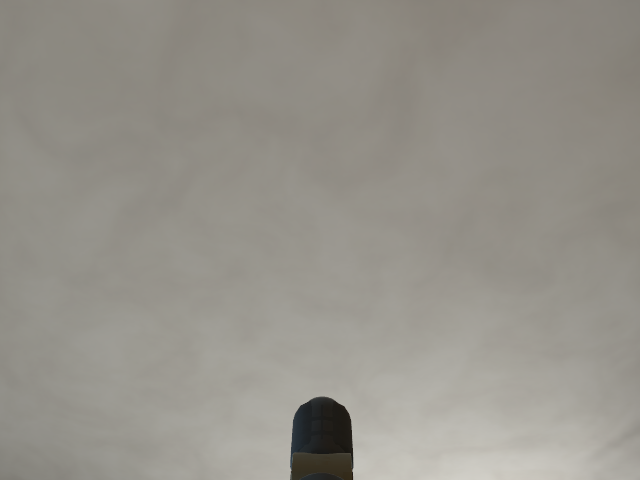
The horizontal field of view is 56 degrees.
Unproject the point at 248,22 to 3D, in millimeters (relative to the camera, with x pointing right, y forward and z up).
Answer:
(-195, 1633, 594)

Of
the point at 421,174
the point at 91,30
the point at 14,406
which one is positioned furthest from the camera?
the point at 14,406

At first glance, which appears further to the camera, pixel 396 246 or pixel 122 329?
pixel 122 329

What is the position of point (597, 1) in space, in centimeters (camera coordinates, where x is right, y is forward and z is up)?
(73.8, 159.0, 63.5)

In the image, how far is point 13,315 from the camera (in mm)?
2364

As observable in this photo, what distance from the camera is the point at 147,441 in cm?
290.9

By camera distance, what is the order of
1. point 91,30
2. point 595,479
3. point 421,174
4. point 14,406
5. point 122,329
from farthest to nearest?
point 595,479
point 14,406
point 122,329
point 421,174
point 91,30

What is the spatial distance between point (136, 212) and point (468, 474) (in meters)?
2.16

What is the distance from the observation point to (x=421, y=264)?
217.7cm

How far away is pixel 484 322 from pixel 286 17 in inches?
55.22

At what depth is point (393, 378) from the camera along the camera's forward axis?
2589 mm

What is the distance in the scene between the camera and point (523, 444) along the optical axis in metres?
2.90

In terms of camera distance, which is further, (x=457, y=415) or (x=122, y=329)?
(x=457, y=415)

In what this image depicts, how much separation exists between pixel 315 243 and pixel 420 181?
434 millimetres

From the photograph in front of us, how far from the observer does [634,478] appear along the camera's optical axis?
3.08m

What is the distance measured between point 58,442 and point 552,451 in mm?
2420

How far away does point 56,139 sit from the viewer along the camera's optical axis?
1.87m

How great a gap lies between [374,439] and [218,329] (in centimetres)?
102.0

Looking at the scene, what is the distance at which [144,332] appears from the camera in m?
2.42

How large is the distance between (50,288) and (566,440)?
2.42 meters

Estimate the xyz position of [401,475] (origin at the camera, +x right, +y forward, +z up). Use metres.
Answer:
(0.421, 3.083, -1.215)

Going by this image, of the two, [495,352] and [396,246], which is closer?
[396,246]

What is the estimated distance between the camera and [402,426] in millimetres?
2812
